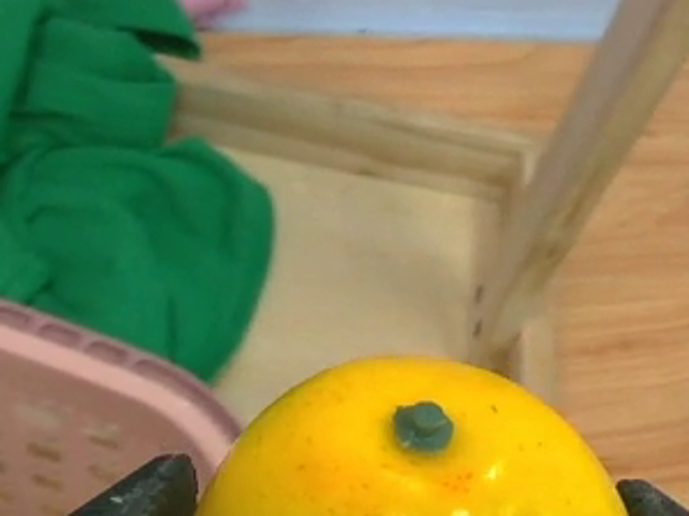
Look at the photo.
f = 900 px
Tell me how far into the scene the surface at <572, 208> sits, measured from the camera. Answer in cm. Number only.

38.0

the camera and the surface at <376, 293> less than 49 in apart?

yes

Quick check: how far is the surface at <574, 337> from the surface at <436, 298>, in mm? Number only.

86

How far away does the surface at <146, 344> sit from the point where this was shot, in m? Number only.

0.431

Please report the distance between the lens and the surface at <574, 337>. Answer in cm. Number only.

52.0

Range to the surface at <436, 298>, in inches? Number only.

20.2

